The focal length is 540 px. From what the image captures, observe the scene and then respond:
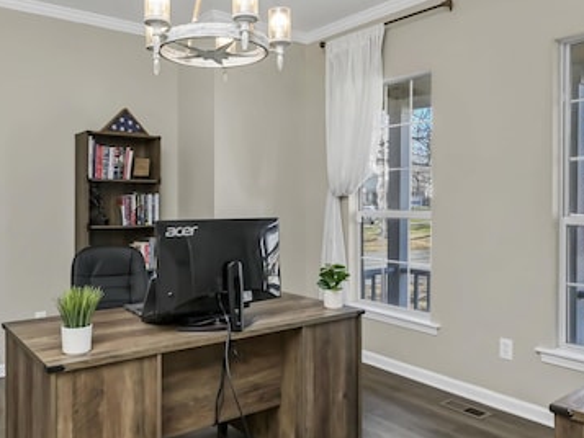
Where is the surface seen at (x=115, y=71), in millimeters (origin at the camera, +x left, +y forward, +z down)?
(1436, 4257, -1200)

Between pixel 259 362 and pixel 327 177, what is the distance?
2.31 meters

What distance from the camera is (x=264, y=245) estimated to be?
8.02 feet

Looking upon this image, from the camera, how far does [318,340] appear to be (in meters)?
2.48

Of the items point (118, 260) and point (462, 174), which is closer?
point (118, 260)

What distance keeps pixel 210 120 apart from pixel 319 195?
1.17 meters

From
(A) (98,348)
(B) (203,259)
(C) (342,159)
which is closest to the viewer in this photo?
(A) (98,348)

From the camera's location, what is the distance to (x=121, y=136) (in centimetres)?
412

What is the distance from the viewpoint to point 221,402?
2424 millimetres

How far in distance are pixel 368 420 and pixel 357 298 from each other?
144 cm

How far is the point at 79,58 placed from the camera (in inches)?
160

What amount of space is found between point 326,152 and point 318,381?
2.49 metres

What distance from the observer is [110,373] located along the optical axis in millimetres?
1834

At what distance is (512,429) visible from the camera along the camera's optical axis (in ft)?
10.4

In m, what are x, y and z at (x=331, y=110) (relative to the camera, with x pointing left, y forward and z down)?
(-0.31, 4.47, -0.90)

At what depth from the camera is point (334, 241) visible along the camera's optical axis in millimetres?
4469

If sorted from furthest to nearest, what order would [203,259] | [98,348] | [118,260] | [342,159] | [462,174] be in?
[342,159] > [462,174] > [118,260] > [203,259] > [98,348]

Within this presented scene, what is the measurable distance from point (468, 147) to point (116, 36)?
9.31ft

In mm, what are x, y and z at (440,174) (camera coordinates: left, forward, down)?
(-1019, 3806, -312)

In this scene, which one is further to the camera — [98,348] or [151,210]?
[151,210]

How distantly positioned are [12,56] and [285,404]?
10.2ft

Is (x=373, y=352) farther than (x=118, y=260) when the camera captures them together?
Yes

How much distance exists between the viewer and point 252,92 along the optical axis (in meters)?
4.48
